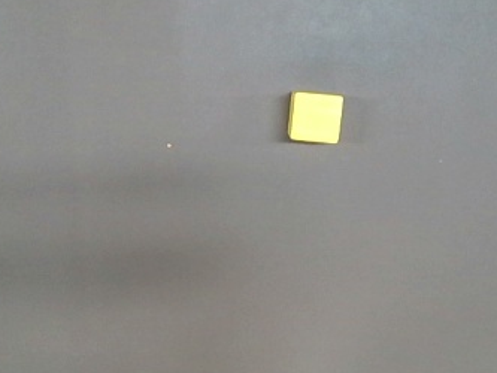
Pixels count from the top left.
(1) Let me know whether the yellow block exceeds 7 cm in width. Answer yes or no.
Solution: No
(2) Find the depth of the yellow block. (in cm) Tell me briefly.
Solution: Along the camera's viewing axis, the yellow block is 59.3 cm out.
